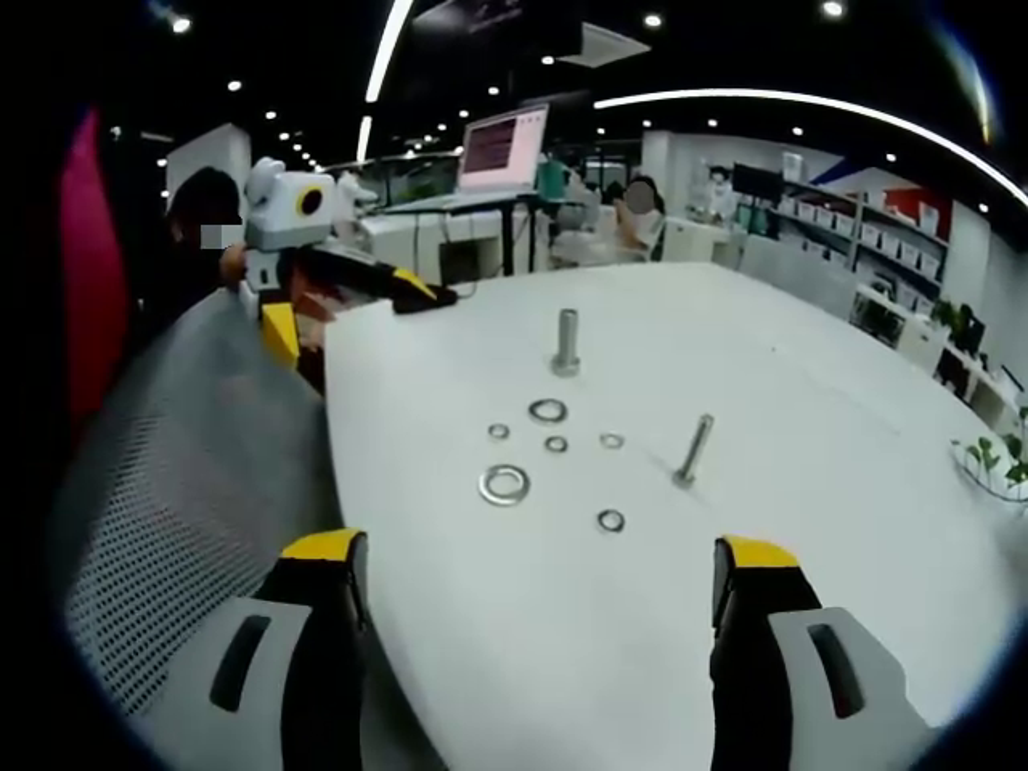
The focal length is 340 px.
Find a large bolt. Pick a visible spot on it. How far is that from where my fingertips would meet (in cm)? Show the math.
Where the fingertips would meet: pixel (537, 547), depth ~ 12.5 cm
Large bolt: pixel (566, 362), depth ~ 35.0 cm
Forward = object depth - fingertip depth = 35.0 - 12.5 = 22.5 cm
Right of the fingertips ~ 3.6 cm
Down from the fingertips ~ -9.3 cm
Distance = sqrt(forward**2 + right**2 + down**2) = sqrt(22.5**2 + 3.6**2 + (-9.3)**2) = 24.6 cm
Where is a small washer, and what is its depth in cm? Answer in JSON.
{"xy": [612, 521], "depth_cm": 20.5}
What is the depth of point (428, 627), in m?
0.143
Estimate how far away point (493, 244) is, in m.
2.123
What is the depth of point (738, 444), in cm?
26.4
